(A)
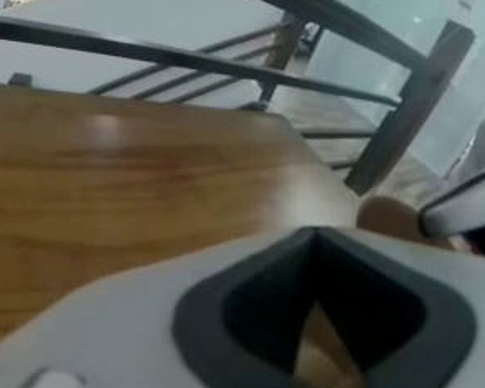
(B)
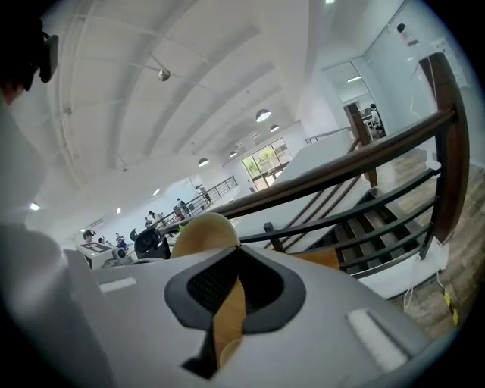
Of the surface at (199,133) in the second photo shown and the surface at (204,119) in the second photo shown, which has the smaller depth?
the surface at (204,119) in the second photo shown

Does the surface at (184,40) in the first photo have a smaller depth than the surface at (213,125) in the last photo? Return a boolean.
true

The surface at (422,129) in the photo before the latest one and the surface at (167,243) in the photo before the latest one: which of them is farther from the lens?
the surface at (422,129) in the photo before the latest one

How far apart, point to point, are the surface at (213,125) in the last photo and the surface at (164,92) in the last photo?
about 9.4 feet

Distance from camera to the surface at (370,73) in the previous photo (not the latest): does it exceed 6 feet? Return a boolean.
true

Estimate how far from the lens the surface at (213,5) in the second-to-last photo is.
about 5.2 feet

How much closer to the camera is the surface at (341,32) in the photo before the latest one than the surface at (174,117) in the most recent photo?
9.0 feet

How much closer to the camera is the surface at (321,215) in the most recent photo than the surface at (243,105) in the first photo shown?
1.8 feet

